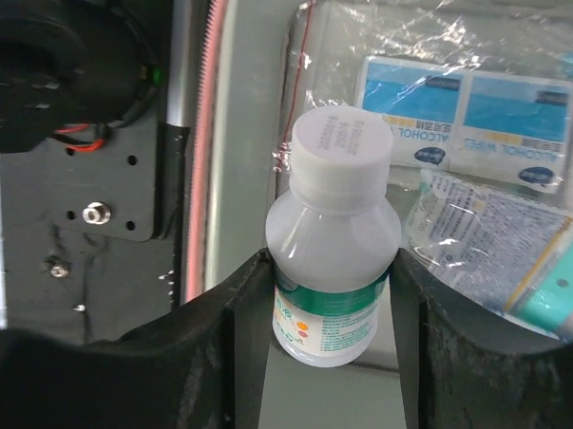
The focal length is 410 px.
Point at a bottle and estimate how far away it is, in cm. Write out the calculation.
Position in the image: (332, 219)
Endpoints: (267, 218), (396, 253)
Size in pixels = sqrt((396 - 267)**2 + (253 - 218)**2) = 134 px
True size ~ 4.1 cm
Distance = focal length * true size / size in pixels = 410 * 4.1 / 134 = 12.5 cm
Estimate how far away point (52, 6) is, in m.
0.142
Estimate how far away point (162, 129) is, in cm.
24.1
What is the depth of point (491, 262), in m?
0.202
